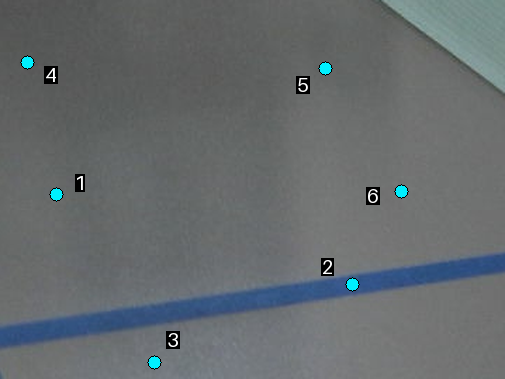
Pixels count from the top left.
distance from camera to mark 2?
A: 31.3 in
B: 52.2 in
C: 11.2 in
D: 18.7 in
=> C
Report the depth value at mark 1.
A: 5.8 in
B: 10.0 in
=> B
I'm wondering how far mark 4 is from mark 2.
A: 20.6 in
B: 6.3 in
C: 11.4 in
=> B
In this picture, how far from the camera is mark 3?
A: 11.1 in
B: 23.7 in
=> A
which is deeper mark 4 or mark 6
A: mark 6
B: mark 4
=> A
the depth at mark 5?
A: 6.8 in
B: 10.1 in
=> B
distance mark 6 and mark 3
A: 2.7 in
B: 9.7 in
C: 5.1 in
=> C
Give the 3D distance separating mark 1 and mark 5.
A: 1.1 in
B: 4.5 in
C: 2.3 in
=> B
